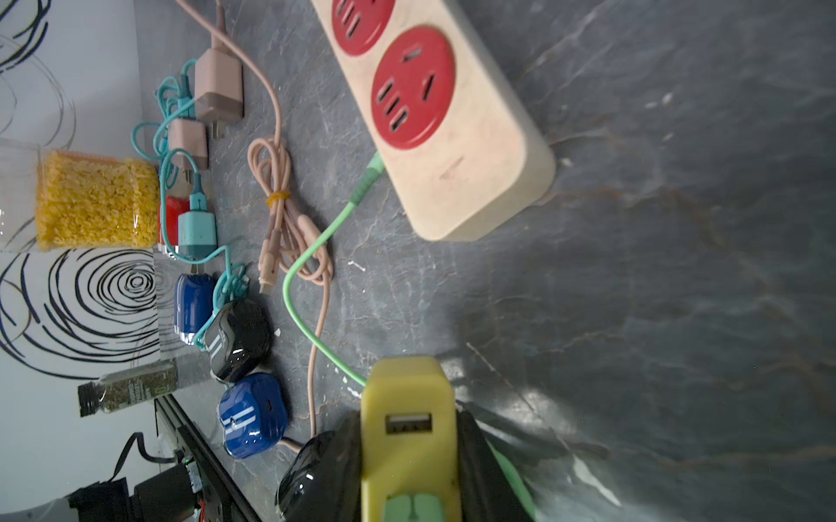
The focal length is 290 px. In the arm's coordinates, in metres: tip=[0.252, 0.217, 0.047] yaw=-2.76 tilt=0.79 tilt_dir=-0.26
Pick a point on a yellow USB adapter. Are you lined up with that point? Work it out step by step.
Yellow USB adapter: at (407, 393)
Spot straight below the gripper: (471, 382)
Offset right in the picture ≈ 0.011 m (as if seen from straight overhead; perspective puts the point's pixel left of the landing spot)
Offset up in the picture ≈ 0.018 m (as if seen from straight overhead; perspective puts the point's pixel below the landing spot)
Picture right, in the arm's axes = (cos(yaw), sin(yaw)) = (cos(-2.76), sin(-2.76)) = (-0.928, -0.372)
Picture up, in the arm's axes = (-sin(yaw), cos(yaw)) = (0.372, -0.928)
Move = offset right × picture right + offset up × picture up = 0.011 × (-0.928, -0.372) + 0.018 × (0.372, -0.928) = (-0.004, -0.021) m
New position = tip + move = (0.252, 0.217) + (-0.004, -0.021) = (0.248, 0.196) m
Distance to move = √((-0.004)² + (-0.021)²) = 0.021 m
Lined up (within 0.02 m)? 0.021 ≥ 0.02, so no
